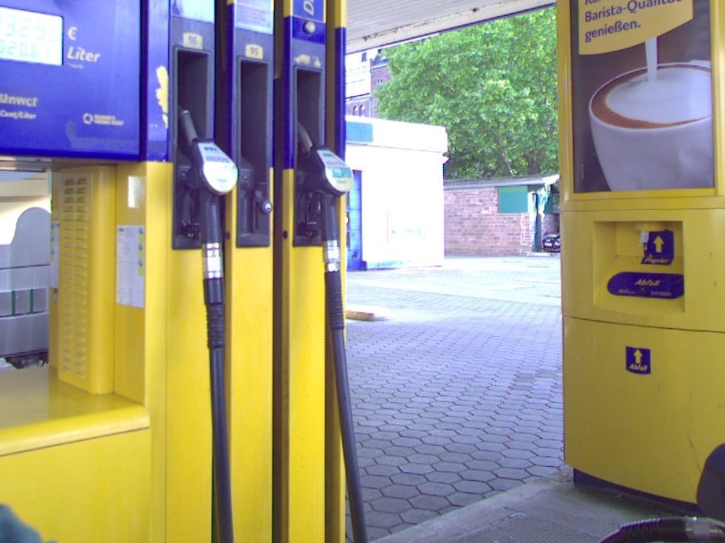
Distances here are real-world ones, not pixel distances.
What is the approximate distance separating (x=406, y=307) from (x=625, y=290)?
7.29 meters

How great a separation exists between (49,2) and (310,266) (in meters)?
9.47

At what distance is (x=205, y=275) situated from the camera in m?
19.7

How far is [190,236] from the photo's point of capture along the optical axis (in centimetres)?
2049

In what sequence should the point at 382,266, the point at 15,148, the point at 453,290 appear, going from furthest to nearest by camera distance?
the point at 382,266, the point at 453,290, the point at 15,148

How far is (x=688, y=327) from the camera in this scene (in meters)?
11.6

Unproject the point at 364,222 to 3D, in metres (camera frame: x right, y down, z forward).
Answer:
(0.04, -1.44, 23.66)

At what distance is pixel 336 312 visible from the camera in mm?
11244

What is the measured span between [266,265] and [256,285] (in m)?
0.33

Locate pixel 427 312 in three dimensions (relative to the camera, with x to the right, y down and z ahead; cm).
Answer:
(101, 61, 1255)

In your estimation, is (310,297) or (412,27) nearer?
(310,297)

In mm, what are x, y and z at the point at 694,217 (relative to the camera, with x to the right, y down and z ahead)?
(1418, -231, 3464)

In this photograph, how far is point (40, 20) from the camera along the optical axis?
4.18 ft

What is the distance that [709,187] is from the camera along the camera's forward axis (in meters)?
3.42

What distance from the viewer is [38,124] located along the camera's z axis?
1.15 metres

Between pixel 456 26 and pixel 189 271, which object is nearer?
pixel 456 26

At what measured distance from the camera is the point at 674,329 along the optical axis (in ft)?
37.2

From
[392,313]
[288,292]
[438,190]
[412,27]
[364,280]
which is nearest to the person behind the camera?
[288,292]

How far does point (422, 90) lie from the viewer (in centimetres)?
3932

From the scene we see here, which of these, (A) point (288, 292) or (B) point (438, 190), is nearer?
(A) point (288, 292)

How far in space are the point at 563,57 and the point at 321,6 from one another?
7.37ft

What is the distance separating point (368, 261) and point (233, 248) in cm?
505

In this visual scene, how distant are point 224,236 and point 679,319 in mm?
11251
